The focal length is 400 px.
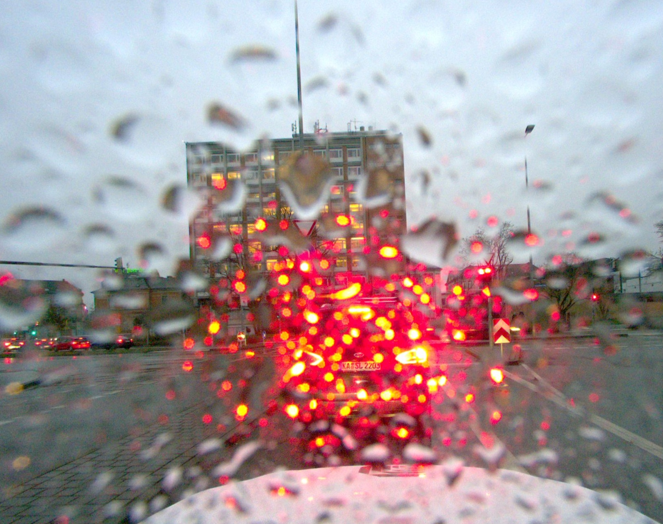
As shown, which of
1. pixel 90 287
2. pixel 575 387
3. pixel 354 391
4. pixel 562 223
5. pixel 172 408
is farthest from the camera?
pixel 90 287

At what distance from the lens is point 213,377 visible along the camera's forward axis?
28.6 meters

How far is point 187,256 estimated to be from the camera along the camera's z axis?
272 ft

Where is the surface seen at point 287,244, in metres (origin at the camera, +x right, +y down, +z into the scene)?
(-1.30, -0.48, 13.12)

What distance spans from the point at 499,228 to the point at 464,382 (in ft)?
20.7

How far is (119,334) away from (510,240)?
184ft

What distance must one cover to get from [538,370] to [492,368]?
1.35 metres

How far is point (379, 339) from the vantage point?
187 inches

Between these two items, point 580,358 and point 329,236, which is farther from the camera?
point 329,236

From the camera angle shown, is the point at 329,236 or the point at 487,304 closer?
the point at 487,304

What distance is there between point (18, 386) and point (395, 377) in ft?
41.9

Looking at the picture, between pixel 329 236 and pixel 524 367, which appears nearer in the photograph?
pixel 524 367

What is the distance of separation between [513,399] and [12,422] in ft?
37.9

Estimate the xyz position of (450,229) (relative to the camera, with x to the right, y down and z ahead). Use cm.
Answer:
(475, -124, 1534)

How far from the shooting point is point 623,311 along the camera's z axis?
1910 inches

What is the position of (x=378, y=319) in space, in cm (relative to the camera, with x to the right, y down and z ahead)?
(61, 70, 485)

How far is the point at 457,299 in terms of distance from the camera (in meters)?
12.2

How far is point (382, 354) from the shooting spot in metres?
4.73

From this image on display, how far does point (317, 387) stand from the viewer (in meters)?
4.72

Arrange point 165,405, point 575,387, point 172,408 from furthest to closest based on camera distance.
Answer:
point 575,387, point 165,405, point 172,408

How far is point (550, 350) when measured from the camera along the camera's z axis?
1090 cm

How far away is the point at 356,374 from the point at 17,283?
276 feet

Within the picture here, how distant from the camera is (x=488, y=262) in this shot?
587 inches
